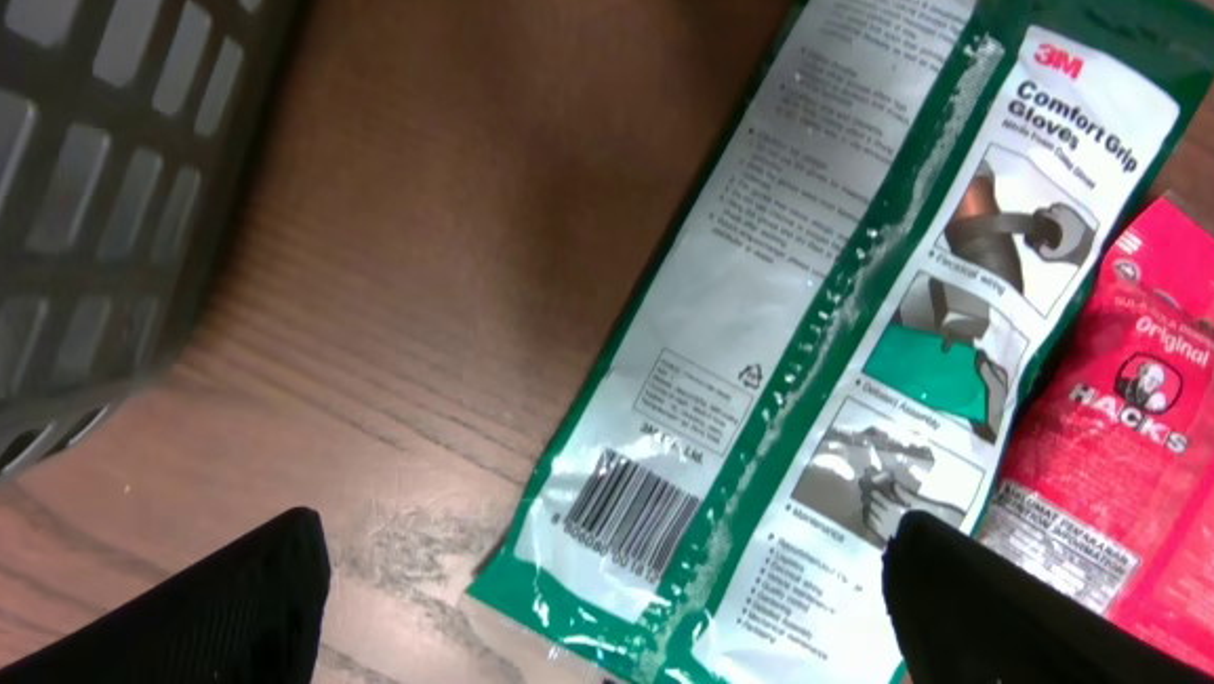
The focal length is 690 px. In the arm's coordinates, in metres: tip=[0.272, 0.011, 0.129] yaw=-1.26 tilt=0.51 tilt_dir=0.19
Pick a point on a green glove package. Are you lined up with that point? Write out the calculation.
Green glove package: pixel (987, 72)
Going straight down, the gripper lands at: (571, 426)
Offset right in the picture ≈ 0.137 m
Offset up in the picture ≈ 0.120 m
Picture right, in the arm's axes = (cos(yaw), sin(yaw)) = (cos(-1.26), sin(-1.26)) = (0.306, -0.952)
Picture up, in the arm's axes = (-sin(yaw), cos(yaw)) = (0.952, 0.306)
Move = offset right × picture right + offset up × picture up = 0.137 × (0.306, -0.952) + 0.120 × (0.952, 0.306) = (0.156, -0.094) m
Target = tip + move = (0.272, 0.011) + (0.156, -0.094) = (0.428, -0.083) m
Distance to move = √(0.156² + (-0.094)²) = 0.182 m
Lined up (within 0.02 m)? 0.182 ≥ 0.02, so no
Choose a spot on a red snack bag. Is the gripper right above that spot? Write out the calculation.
Red snack bag: pixel (1128, 516)
Going straight down, the gripper lands at: (571, 426)
Offset right in the picture ≈ 0.172 m
Offset up in the picture ≈ -0.024 m
Picture right, in the arm's axes = (cos(yaw), sin(yaw)) = (cos(-1.26), sin(-1.26)) = (0.306, -0.952)
Picture up, in the arm's axes = (-sin(yaw), cos(yaw)) = (0.952, 0.306)
Move = offset right × picture right + offset up × picture up = 0.172 × (0.306, -0.952) + (-0.024) × (0.952, 0.306) = (0.030, -0.171) m
Target = tip + move = (0.272, 0.011) + (0.030, -0.171) = (0.302, -0.160) m
Distance to move = √(0.030² + (-0.171)²) = 0.174 m
Lined up (within 0.02 m)? 0.174 ≥ 0.02, so no
